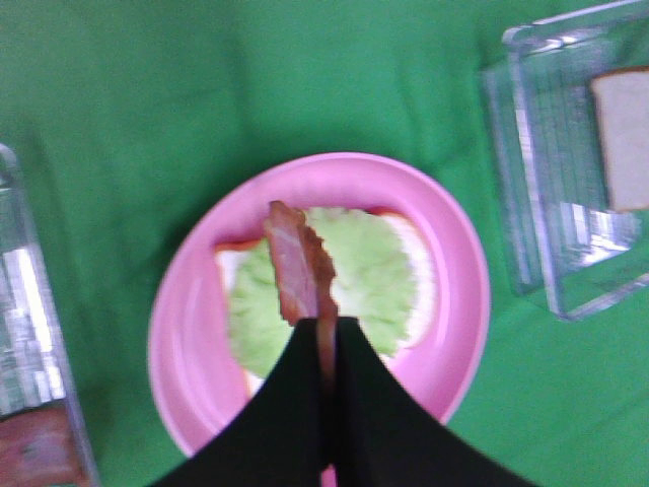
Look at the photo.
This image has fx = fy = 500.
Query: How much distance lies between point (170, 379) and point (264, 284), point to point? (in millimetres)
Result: Around 70 mm.
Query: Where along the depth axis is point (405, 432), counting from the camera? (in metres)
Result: Around 0.072 m.
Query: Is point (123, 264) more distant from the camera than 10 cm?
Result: Yes.
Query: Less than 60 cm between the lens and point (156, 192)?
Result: Yes.
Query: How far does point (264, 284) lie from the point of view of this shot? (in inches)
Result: Around 11.0 in.
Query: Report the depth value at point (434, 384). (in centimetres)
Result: Around 34.0 cm.
